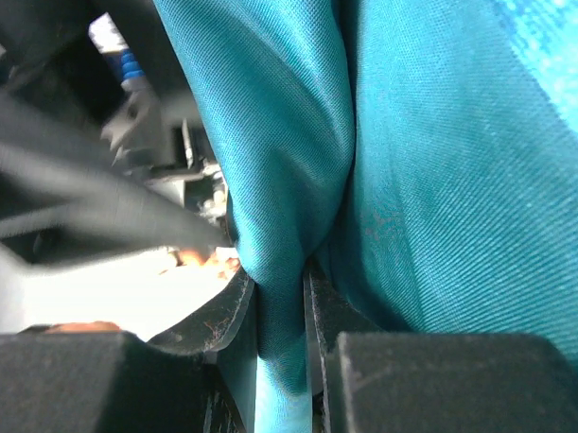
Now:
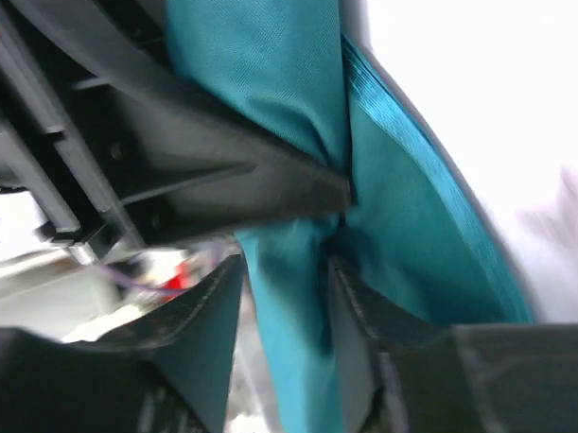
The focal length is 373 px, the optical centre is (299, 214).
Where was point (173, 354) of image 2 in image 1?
on the gripper
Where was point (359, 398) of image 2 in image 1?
on the gripper
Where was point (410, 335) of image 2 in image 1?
on the gripper
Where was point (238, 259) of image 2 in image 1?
on the gripper
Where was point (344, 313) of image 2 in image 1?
on the gripper
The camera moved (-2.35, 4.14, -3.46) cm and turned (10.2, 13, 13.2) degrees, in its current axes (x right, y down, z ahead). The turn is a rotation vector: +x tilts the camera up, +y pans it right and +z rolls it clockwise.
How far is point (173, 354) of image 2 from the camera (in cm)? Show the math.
In image 1: it moves with the camera, so can't triangulate
Estimated depth ≈ 6.7 cm
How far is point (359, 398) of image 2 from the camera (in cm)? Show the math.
In image 1: it moves with the camera, so can't triangulate
Estimated depth ≈ 6.5 cm
